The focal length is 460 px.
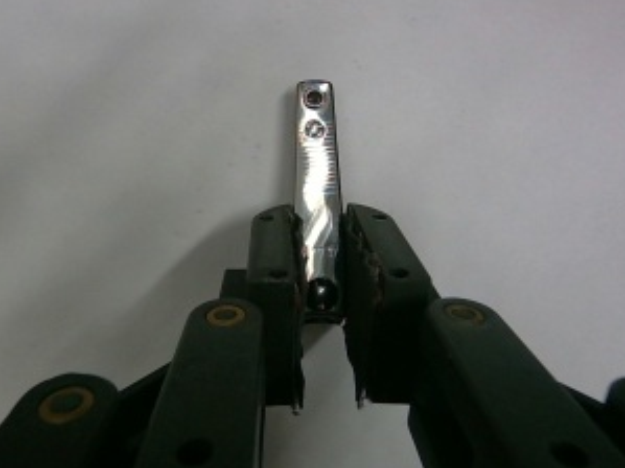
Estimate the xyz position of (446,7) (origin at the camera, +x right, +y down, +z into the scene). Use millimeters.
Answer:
(36, -62, 126)

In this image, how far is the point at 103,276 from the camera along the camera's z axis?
0.350ft

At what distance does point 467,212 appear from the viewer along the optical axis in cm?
12.2

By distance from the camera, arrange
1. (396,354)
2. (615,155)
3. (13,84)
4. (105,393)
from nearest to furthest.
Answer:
(105,393) < (396,354) < (13,84) < (615,155)

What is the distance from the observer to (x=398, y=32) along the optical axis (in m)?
0.12

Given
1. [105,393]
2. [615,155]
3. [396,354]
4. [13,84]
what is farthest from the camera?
[615,155]

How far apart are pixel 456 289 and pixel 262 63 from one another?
77 millimetres

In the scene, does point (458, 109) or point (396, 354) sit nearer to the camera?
point (396, 354)

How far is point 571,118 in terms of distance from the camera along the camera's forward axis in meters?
0.13

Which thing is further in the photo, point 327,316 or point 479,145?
point 479,145

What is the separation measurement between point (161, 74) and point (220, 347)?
0.08m

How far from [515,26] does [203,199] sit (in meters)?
0.10

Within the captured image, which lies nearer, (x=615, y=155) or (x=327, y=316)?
(x=327, y=316)

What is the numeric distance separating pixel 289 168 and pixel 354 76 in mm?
36

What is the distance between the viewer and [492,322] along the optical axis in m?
0.07

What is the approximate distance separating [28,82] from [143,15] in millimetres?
34

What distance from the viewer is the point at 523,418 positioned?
57 mm

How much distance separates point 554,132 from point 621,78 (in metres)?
0.03

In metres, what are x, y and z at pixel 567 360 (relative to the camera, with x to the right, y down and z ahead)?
(0.066, 0.033, 0.123)

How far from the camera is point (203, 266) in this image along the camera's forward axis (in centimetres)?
11.0

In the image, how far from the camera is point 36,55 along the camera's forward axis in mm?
108

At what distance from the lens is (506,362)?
0.218 ft

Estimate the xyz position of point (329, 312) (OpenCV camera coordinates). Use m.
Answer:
(0.003, 0.016, 0.093)
